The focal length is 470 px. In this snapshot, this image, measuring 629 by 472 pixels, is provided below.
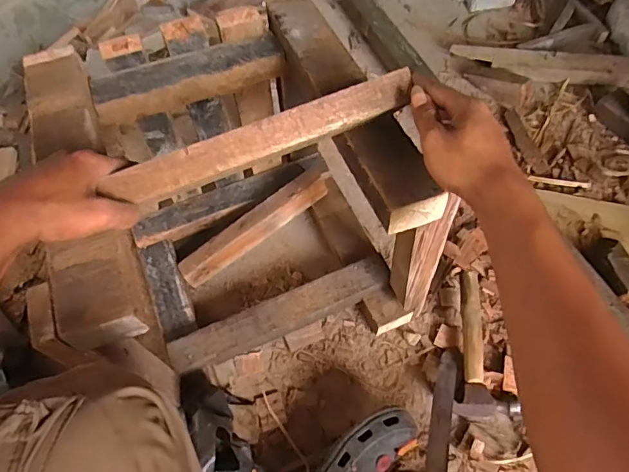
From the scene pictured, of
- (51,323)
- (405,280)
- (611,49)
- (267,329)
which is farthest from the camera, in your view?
(611,49)

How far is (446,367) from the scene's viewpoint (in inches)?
27.86

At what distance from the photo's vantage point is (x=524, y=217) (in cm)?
31.5

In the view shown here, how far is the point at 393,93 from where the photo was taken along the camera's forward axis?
0.442 meters

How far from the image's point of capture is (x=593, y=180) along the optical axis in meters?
0.891

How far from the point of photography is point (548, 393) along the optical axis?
0.259 metres

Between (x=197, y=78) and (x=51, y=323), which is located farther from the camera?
(x=197, y=78)

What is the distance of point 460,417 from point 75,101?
26.33 inches

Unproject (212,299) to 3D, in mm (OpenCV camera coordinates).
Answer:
(-180, 113, 827)

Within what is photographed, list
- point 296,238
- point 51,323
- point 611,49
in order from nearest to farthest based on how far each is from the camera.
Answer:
1. point 51,323
2. point 296,238
3. point 611,49

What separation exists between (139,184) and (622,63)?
103.6cm

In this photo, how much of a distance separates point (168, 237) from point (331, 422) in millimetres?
418

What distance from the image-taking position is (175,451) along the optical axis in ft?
0.938

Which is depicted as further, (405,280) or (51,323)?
(405,280)

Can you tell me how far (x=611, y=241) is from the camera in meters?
0.783

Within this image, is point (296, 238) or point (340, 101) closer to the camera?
point (340, 101)

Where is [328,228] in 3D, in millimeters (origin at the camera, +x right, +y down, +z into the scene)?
(26, -13, 830)

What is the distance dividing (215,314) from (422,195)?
1.644ft

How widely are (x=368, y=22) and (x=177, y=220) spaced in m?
0.643

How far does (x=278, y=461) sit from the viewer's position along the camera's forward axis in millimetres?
687

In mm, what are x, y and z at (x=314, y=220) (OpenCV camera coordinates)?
(1, -28, 847)

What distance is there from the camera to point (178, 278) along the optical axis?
80.0 centimetres

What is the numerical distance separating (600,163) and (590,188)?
68mm
